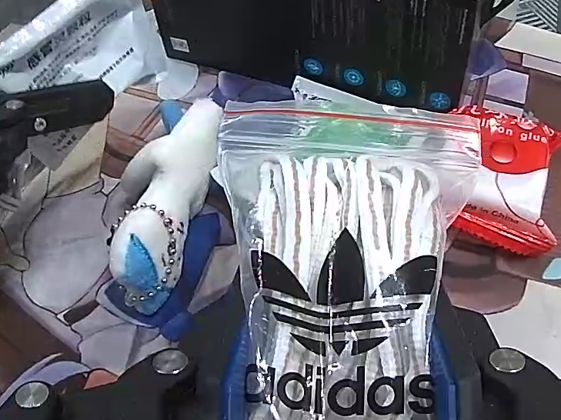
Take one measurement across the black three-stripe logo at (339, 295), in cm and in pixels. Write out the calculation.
Actual size: about 3.8 cm
Opposite edges: (272, 310), (436, 274)
Size in pixels = sqrt((436 - 272)^2 + (310 - 274)^2) = 168 px
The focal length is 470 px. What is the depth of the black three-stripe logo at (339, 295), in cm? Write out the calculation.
Depth = focal length * actual size / size in pixels = 470 * 3.8 / 168 = 10.6 cm
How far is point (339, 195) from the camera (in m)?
0.12
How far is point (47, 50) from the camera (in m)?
0.16
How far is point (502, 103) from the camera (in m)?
0.24
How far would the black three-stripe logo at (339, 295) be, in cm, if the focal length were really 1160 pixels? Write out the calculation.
Depth = focal length * actual size / size in pixels = 1160 * 3.8 / 168 = 26.2 cm
